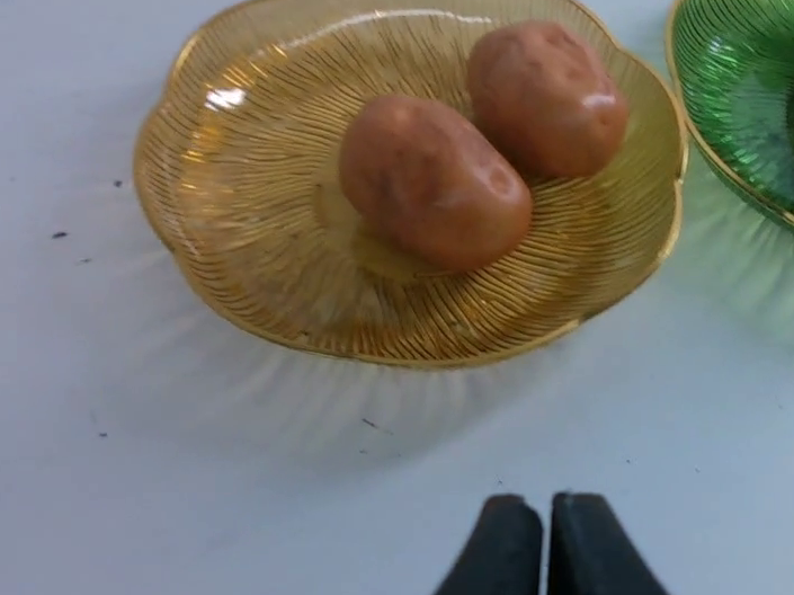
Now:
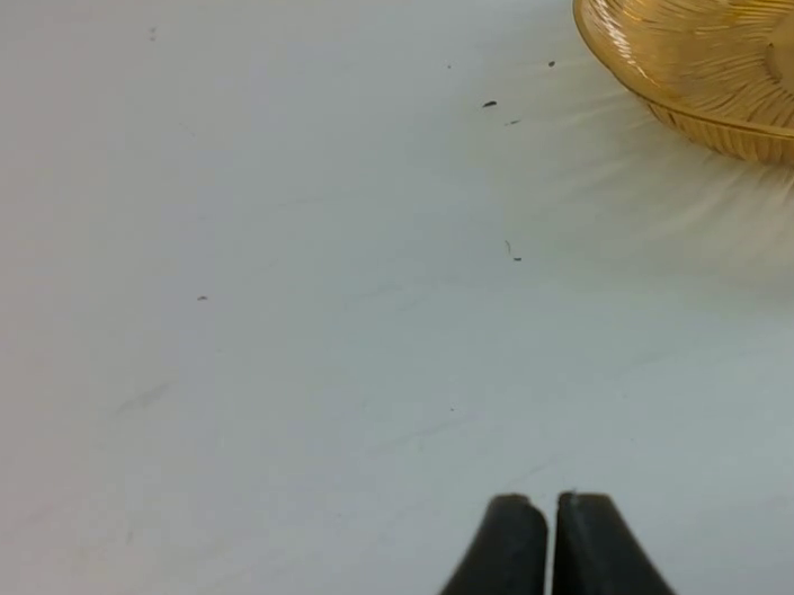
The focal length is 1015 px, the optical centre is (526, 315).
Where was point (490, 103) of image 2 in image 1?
[60, 233]
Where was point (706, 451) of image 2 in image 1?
out of view
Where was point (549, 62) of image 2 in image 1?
[116, 182]
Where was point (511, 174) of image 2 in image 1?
[88, 330]
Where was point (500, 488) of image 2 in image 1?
out of view
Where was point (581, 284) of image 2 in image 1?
[159, 462]
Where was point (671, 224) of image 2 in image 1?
[235, 393]
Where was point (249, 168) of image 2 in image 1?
out of view
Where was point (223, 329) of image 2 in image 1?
out of view
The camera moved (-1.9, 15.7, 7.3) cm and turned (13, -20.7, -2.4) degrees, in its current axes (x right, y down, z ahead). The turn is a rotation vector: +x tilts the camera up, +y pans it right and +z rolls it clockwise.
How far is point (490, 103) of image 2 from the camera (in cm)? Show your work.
In image 1: (60, 233)
Lens distortion: small
With the camera's turn undone = (60, 233) rotated by (-13, 20.7, 2.4) degrees = (454, 453)
Parallax in y = 453 - 103 = 350 px
Pixels from centre = 453 - 315 = 138 px
Depth = (focal length · move down - pixels from centre · move ahead) / parallax = (1015 · 15.7 - 138 · 7.3) / 350 = (15935.5 - 1007.4) / 350 = 14928.1 / 350 = 42.7 cm
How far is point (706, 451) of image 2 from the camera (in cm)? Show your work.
In image 1: out of view, so can't triangulate
Depth ≈ 27.0 cm
